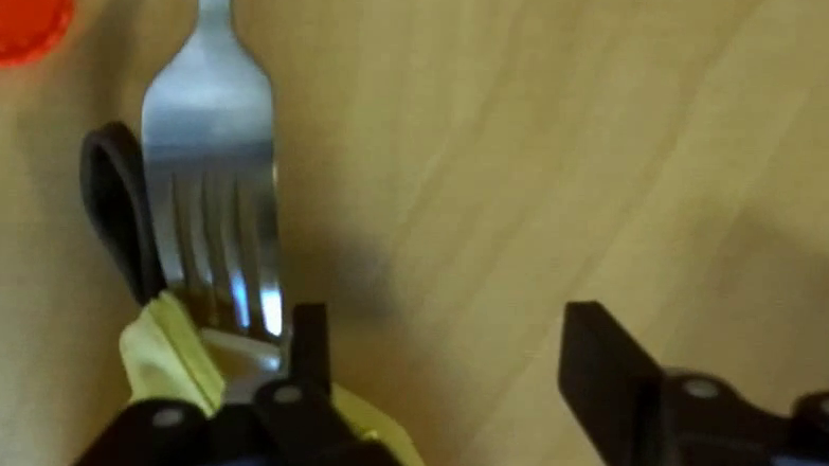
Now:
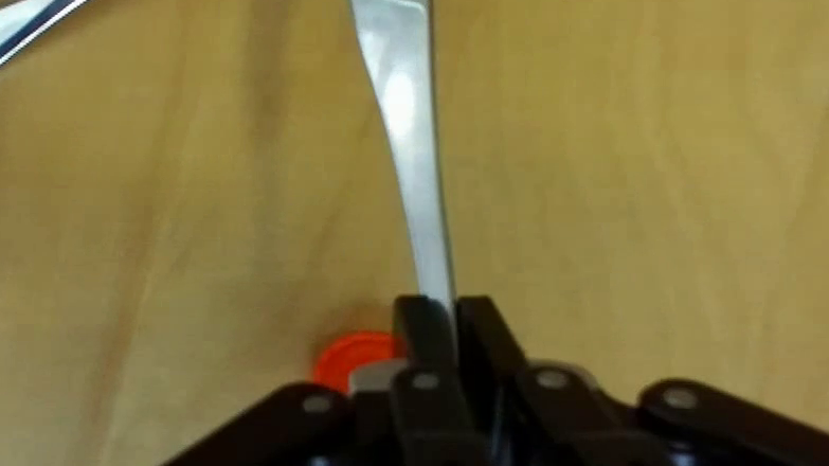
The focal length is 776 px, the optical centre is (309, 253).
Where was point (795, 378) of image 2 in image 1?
[519, 97]
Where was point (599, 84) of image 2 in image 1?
out of view
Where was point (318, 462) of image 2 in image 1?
on the gripper
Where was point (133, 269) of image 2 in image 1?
out of view
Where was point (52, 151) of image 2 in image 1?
out of view
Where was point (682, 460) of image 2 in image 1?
on the gripper
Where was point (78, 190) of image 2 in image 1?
out of view
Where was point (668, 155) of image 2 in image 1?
out of view
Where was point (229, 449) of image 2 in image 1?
on the gripper
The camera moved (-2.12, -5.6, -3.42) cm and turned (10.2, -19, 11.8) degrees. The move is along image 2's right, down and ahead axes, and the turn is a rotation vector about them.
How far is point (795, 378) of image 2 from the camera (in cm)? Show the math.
Match in image 1: (519, 97)
Lens distortion: small
With the camera's turn undone = (519, 97) rotated by (-10.2, 19, -11.8) degrees = (794, 151)
Disparity in y = 151 - 378 = -227 px
Pixels from centre = 151 - 253 = -102 px
Depth = (focal length · move down - pixels from centre · move ahead) / disparity = (776 · (-5.6) - (-102) · (-3.42)) / (-227) = (-4345.6 - 348.84) / (-227) = -4694.44 / (-227) = 20.7 cm
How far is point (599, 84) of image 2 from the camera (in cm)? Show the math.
Match in image 1: out of view, so can't triangulate
Estimated depth ≈ 21.5 cm
